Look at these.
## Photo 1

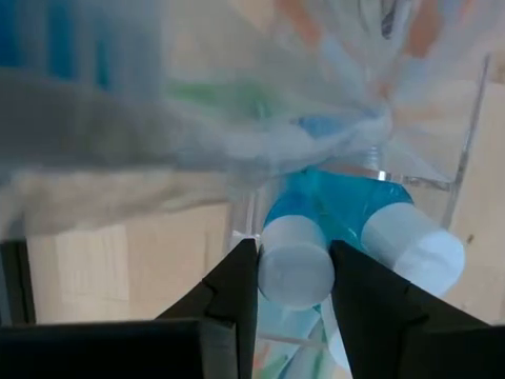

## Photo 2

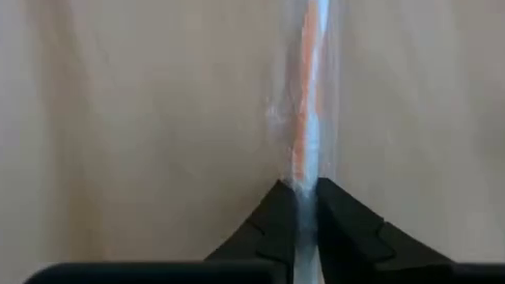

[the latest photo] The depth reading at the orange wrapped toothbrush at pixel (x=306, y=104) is 104 mm.
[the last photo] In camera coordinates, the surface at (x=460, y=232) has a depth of 123 mm.
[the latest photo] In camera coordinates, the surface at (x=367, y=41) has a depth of 117 mm.
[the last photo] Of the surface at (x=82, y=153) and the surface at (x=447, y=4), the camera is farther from the surface at (x=447, y=4).
